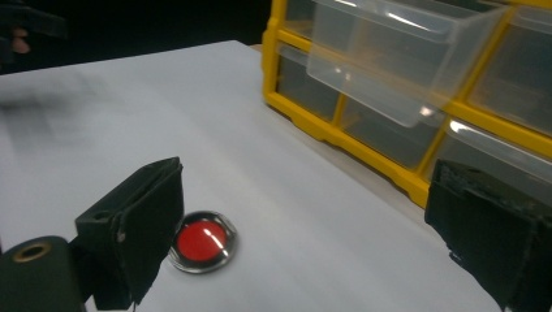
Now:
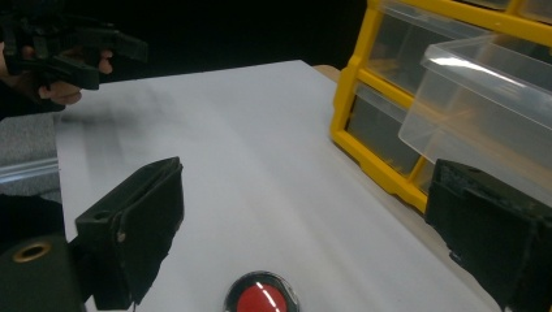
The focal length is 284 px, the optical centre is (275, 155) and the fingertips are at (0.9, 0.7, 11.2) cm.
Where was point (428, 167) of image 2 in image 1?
[351, 107]
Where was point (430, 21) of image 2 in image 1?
out of view
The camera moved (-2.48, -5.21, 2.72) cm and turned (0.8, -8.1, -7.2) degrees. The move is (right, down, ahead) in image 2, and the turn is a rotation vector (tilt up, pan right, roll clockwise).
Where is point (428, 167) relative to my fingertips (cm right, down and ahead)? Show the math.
In image 1: (351, 107)
Lens distortion: small
Without the rotation = (351, 107) rotated by (-0.8, 8.1, 7.2) degrees = (401, 122)
Shift in y = 122 - 167 = -45 px
Pixels from centre = 122 - 155 = -33 px
Depth = (focal length · move down - pixels from centre · move ahead) / shift = (284 · (-5.21) - (-33) · 2.72) / (-45) = (-1479.64 - (-89.76)) / (-45) = -1389.88 / (-45) = 30.9 cm
Right of the camera ≈ 16.8 cm
Down from the camera ≈ 1.3 cm
From the fingertips = (right, down, depth) - fingertips = (16.8, 1.3, 30.9) - (0.9, 0.7, 11.2) = (15.9, 0.6, 19.7) cm
Between the fingers? no
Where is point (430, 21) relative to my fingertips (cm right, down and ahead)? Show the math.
In image 1: out of view, so can't triangulate
Depth ≈ 26.6 cm
Right of the camera ≈ 14.7 cm
Down from the camera ≈ -12.7 cm
From the fingertips = (right, down, depth) - fingertips = (14.7, -12.7, 26.6) - (0.9, 0.7, 11.2) = (13.8, -13.4, 15.4) cm
Between the fingers? no
